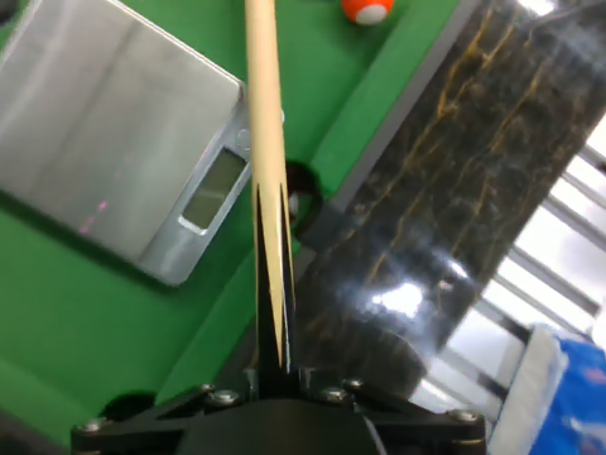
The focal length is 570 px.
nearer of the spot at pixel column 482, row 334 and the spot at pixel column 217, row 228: spot at pixel column 217, row 228
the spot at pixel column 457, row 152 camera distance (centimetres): 35.9
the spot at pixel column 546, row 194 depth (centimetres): 36.9
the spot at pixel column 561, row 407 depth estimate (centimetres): 33.6
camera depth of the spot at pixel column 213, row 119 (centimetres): 27.3
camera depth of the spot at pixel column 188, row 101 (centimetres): 27.0
